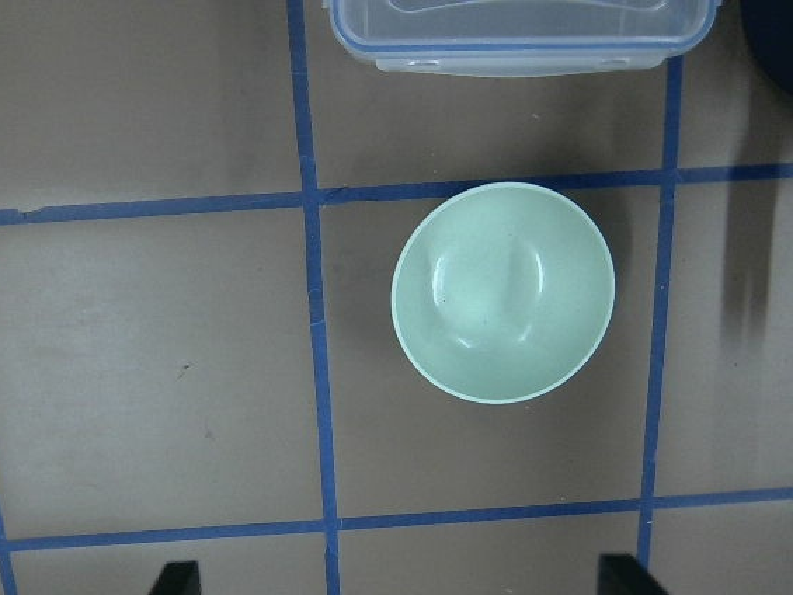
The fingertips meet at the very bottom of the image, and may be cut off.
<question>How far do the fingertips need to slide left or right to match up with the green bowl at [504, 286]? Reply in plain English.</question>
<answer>94 mm right, roughly.</answer>
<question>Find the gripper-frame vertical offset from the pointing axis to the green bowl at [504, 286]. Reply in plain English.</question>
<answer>Move 60 mm up.</answer>
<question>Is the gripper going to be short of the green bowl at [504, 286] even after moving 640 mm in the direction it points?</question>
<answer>no</answer>
